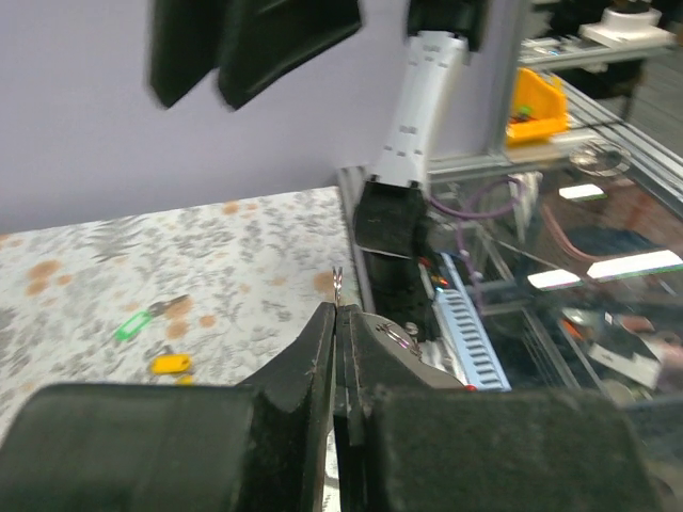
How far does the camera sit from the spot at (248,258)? 61.8 cm
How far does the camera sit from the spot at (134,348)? 51.0 cm
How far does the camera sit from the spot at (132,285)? 59.5 cm
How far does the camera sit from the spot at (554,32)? 137.2 cm
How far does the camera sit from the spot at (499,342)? 47.0 cm
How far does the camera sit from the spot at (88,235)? 70.1 cm
